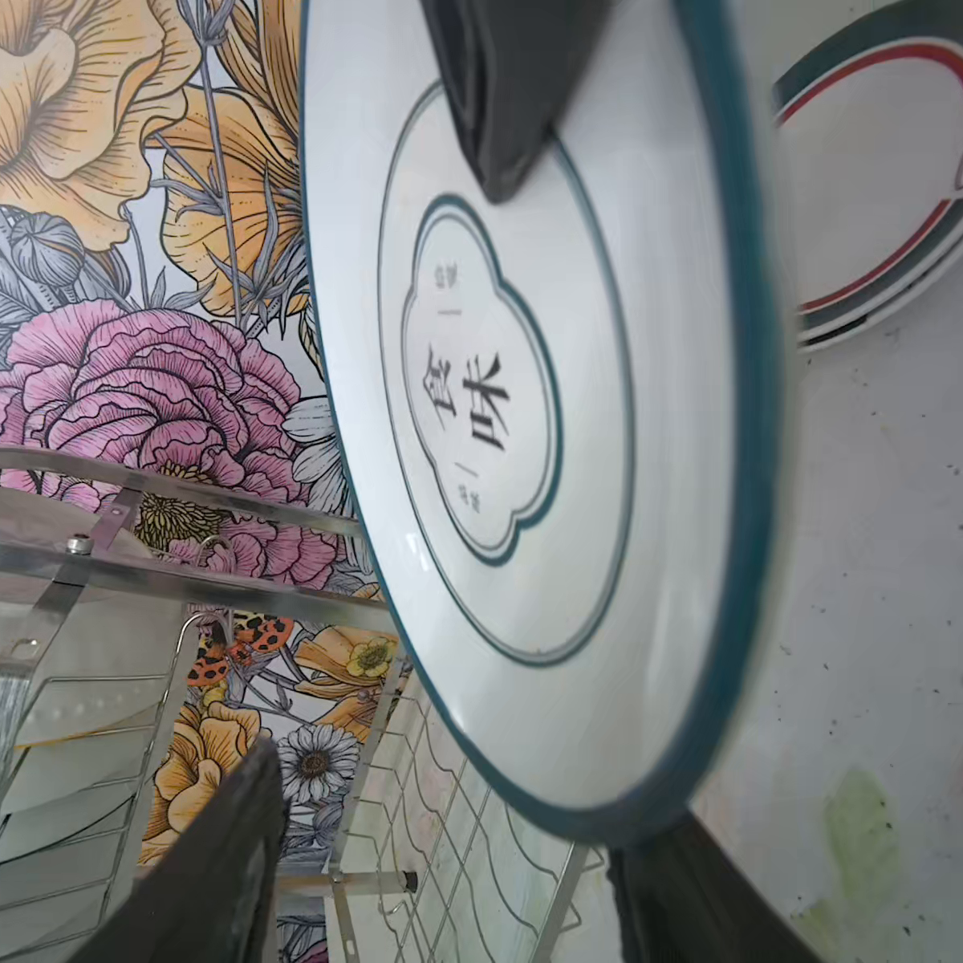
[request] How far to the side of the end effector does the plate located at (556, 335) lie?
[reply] 20 mm to the right
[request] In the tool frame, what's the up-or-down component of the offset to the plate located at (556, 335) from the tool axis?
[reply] 66 mm up
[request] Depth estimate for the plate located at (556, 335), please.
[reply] Approximately 89 mm
